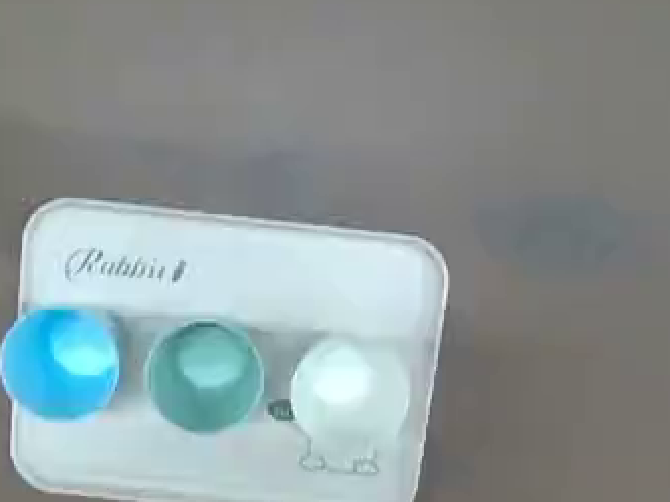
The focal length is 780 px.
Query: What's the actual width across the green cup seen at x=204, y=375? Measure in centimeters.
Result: Close to 8.0 cm.
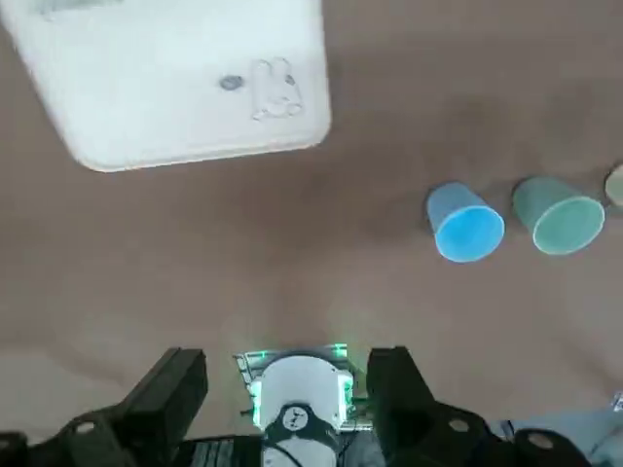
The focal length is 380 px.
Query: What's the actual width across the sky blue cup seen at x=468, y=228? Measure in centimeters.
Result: Close to 7.2 cm.
